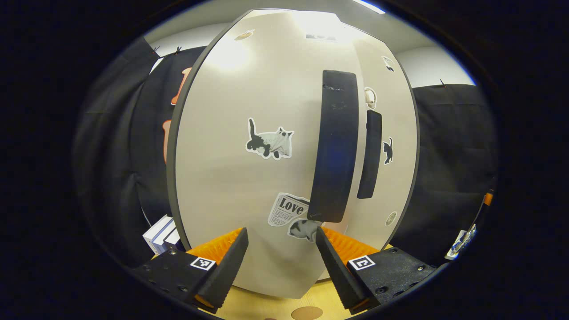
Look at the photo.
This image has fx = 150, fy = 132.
Input: Depth to the surface at (260,254), please.
Output: around 18.1 centimeters
Input: Tell me the distance from the viewpoint to the surface at (198,180).
Output: around 15.7 centimeters
Input: In this picture, how far from the camera is the surface at (322,233)?
Output: around 12.7 centimeters
Input: Would you say the surface at (298,245) sits under 10 centimeters away from the camera?
Output: nope
Input: Length of the straight line joining the surface at (198,180) and the surface at (239,156)?
Output: around 6.7 centimeters
Input: What depth does the camera see the surface at (200,210) at?
Output: around 16.2 centimeters
